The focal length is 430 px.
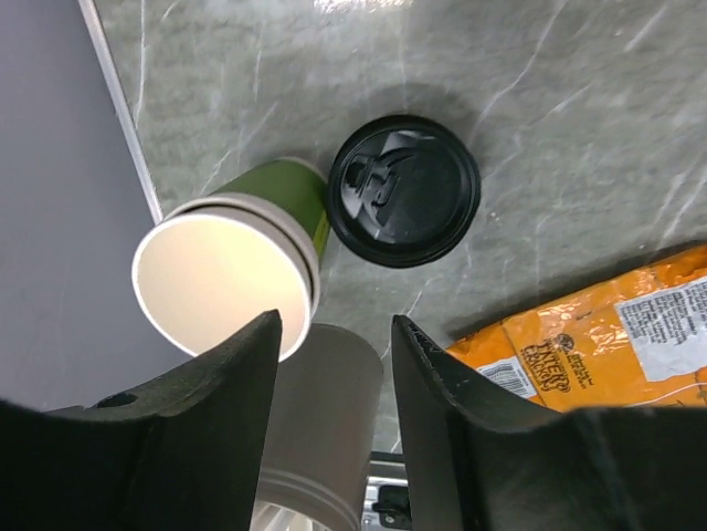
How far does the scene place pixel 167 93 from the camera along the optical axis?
28.7 centimetres

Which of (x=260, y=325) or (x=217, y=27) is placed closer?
(x=260, y=325)

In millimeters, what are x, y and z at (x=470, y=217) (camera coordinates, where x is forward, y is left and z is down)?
(270, -74, -32)

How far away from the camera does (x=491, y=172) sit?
0.917 ft

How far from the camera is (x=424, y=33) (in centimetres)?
24.5

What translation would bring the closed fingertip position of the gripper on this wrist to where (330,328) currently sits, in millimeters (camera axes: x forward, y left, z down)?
(217, 12, 33)

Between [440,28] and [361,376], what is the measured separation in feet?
0.82

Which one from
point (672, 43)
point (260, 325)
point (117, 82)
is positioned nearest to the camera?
point (260, 325)

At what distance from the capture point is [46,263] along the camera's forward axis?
0.911ft

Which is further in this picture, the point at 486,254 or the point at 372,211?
the point at 486,254

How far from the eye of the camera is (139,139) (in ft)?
1.01

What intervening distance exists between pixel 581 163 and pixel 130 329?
0.36 metres

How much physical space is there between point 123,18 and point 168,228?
170 mm

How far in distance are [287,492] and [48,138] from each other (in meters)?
0.26

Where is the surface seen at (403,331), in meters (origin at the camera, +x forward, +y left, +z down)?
(0.122, -0.015, 0.018)

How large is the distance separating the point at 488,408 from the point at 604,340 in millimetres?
267

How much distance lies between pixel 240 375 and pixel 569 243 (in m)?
0.27

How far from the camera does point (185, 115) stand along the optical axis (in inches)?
11.53

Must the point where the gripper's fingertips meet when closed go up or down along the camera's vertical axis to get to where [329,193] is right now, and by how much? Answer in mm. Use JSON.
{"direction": "up", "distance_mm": 65}

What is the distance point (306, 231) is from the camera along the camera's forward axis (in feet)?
0.72

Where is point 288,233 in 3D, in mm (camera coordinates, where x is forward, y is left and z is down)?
(198, 29, -16)

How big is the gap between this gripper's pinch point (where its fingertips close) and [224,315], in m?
0.10

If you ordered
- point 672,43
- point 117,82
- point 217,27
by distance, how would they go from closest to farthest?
1. point 672,43
2. point 217,27
3. point 117,82

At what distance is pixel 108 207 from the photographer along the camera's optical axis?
0.32 m

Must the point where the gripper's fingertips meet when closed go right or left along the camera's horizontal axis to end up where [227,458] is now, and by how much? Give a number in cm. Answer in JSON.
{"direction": "left", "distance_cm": 2.0}

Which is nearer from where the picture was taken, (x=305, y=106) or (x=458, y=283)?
(x=305, y=106)

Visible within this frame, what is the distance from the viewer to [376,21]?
0.25 meters
